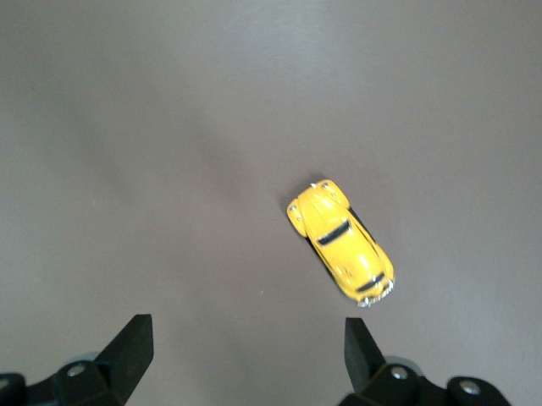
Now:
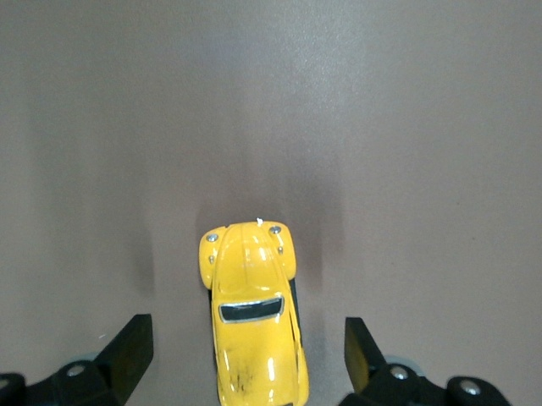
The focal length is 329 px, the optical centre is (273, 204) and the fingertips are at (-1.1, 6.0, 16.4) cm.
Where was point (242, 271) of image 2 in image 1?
[319, 217]
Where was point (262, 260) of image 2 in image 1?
[326, 205]
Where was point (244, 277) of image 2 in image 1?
[321, 219]
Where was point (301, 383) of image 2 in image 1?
[384, 260]
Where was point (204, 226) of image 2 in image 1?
[284, 204]
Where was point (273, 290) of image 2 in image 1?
[341, 218]
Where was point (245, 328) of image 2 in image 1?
[336, 244]
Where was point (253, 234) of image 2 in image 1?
[314, 194]
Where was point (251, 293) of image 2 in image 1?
[329, 226]
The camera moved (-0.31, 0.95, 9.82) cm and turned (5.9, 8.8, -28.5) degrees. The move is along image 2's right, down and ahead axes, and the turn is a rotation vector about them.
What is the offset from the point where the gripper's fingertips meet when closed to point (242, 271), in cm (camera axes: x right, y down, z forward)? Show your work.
In image 1: (319, 217)
Lens distortion: small, but there's too little parallax to triangulate reliably
Depth ~ 14.6 cm
Right of the camera = (x - centre x) * depth / focal length = (242 - 273) * 14.6 / 329 = -1.4 cm
Down from the camera = (y - centre y) * depth / focal length = (271 - 204) * 14.6 / 329 = 3.0 cm
Offset = (right, down, depth) - fingertips = (-1.4, 3.0, 14.6) - (-1.1, 6.0, 16.4) = (-0.3, -3.0, -1.8) cm
Between the fingers? no
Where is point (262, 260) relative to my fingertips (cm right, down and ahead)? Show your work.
In image 1: (326, 205)
Lens distortion: small
Without the rotation = (326, 205) rotated by (-5.9, -8.8, 28.5) degrees = (262, 250)
Disparity in y = 250 - 260 = -10 px
Pixels from centre = 250 - 204 = 46 px
Depth = (focal length * move down - pixels from centre * move ahead) / disparity = (329 * 0.95 - 46 * 9.82) / (-10) = (312.55 - 451.72) / (-10) = -139.17 / (-10) = 13.9 cm
Right of the camera = (x - centre x) * depth / focal length = (262 - 273) * 13.9 / 329 = -0.5 cm
Down from the camera = (y - centre y) * depth / focal length = (260 - 204) * 13.9 / 329 = 2.4 cm
Offset = (right, down, depth) - fingertips = (-0.5, 2.4, 13.9) - (-1.1, 6.0, 16.4) = (0.6, -3.6, -2.5) cm
Between the fingers? no
